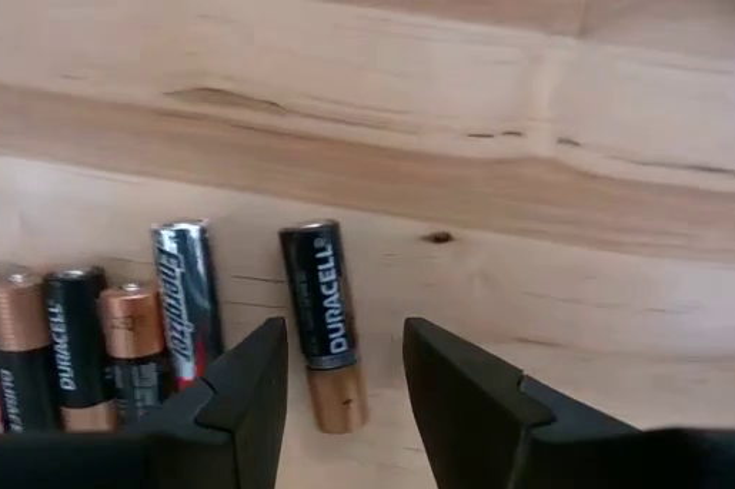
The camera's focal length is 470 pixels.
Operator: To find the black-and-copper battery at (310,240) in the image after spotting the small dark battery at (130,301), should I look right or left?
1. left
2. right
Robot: 2
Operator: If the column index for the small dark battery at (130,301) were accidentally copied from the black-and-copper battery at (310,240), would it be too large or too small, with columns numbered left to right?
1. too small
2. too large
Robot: 2
